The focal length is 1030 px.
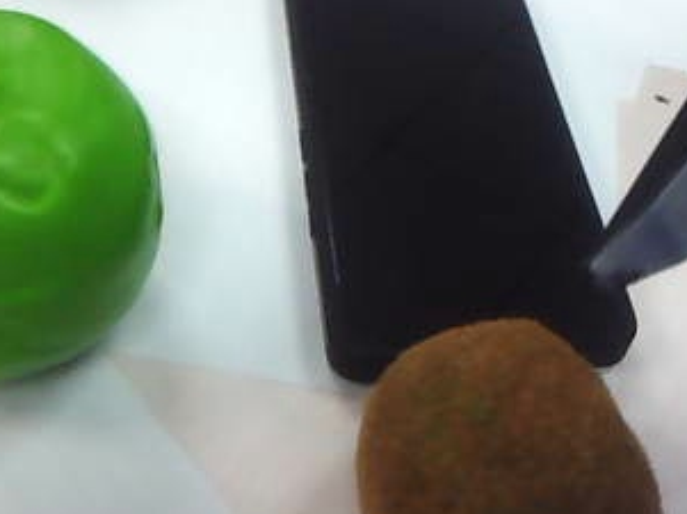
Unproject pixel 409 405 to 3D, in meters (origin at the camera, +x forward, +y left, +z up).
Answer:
(0.199, -0.013, -0.029)

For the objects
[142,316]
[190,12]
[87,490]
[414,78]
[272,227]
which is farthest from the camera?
[190,12]

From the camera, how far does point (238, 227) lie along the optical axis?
0.28m

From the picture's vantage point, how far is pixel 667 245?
18.4cm

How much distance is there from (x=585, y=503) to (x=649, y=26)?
8.80 inches

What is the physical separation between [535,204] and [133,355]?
0.374ft

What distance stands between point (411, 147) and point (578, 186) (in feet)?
0.16

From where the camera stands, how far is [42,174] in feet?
0.67

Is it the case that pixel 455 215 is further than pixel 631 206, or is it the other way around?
pixel 455 215

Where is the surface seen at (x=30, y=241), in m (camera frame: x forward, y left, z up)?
(0.204, 0.060, 0.003)

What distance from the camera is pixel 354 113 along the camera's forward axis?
30.1 cm

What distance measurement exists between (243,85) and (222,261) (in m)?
0.07

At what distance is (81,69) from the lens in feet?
0.73

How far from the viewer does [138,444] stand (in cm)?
24.1

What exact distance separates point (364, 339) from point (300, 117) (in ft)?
0.27

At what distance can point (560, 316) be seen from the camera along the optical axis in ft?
0.85

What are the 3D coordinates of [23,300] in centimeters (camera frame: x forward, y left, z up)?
(20.9, 6.3, -0.9)

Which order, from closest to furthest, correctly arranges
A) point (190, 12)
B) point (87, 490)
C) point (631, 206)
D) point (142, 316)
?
point (631, 206) → point (87, 490) → point (142, 316) → point (190, 12)

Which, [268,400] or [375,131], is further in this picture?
[375,131]

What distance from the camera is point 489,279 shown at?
0.872 feet

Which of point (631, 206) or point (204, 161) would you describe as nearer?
point (631, 206)

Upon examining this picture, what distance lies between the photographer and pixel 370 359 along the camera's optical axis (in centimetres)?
25.0
